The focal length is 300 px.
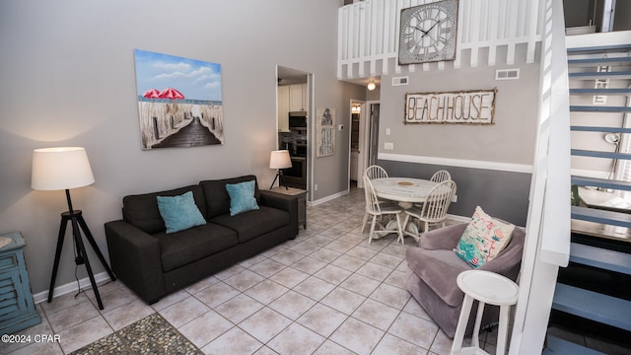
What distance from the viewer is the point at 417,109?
5086mm

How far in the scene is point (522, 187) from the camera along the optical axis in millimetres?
4391

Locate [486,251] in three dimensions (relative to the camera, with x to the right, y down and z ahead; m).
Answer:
(1.34, 0.58, 2.32)

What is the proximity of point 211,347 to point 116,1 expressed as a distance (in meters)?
3.22

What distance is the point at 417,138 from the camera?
17.0 feet

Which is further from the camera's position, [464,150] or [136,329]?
[464,150]

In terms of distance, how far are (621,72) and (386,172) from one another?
3.38m

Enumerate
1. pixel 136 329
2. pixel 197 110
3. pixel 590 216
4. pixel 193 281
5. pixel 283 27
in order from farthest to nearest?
pixel 283 27, pixel 197 110, pixel 193 281, pixel 136 329, pixel 590 216

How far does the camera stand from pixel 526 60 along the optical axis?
4152mm

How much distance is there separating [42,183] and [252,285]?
6.27ft

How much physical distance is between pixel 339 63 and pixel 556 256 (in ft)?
17.4

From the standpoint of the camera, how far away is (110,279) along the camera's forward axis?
2.95 meters

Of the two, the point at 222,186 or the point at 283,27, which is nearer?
the point at 222,186

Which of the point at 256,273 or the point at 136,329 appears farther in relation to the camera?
the point at 256,273

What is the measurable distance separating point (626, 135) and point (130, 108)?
18.9 ft

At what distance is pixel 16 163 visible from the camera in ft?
7.99

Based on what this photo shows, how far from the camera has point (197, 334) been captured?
2215mm

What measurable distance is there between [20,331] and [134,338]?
0.92 m

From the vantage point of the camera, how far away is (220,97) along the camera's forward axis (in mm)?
3857

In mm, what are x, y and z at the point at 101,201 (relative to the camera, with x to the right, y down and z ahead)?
(-2130, 240, 2936)

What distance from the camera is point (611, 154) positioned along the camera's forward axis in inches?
82.4

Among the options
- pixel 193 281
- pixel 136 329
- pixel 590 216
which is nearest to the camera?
pixel 590 216

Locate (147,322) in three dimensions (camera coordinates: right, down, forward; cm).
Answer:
(-133, 115, 234)
